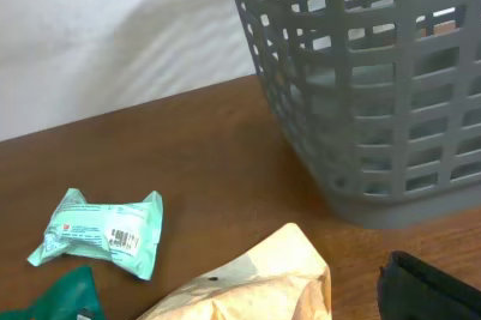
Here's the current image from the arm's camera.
[request] What lateral offset do the fingertips have to make up to be aligned with the basket at pixel (408, 17)?
A: 11.0 centimeters right B: 11.0 centimeters left
[reply] A
[request] How far forward along the tool axis does the small mint packet at pixel (107, 231) sit relative to the gripper's fingertips?
A: 19.0 centimeters B: 37.7 centimeters
[reply] A
[request] What is the up/down distance the TCP must travel in the tool frame to align with the basket at pixel (408, 17)?
A: 4.1 centimeters up B: 4.1 centimeters down
[reply] A
[request] How far across, left or right, is the small mint packet at pixel (107, 231) from the jaws?
A: 7.2 centimeters right B: 7.2 centimeters left
[reply] B
[request] gripper pushed 9 centimeters where it points... still short of the basket at pixel (408, 17)?
A: No B: Yes
[reply] B
